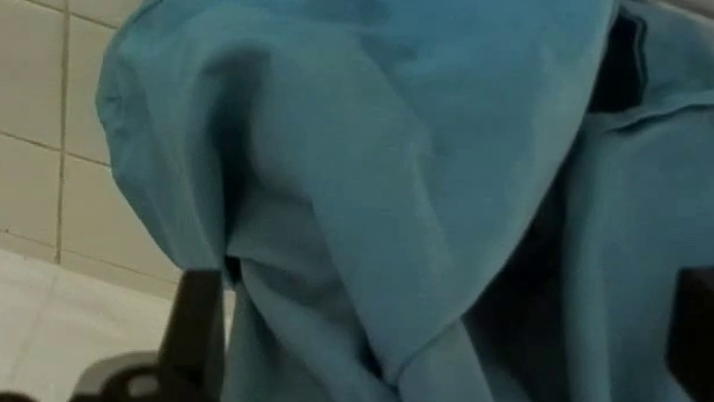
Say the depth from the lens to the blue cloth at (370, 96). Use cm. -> 23.3
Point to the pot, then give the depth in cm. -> No pot in this image.
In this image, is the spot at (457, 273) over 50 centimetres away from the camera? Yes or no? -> No.
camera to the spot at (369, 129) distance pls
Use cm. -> 22.9
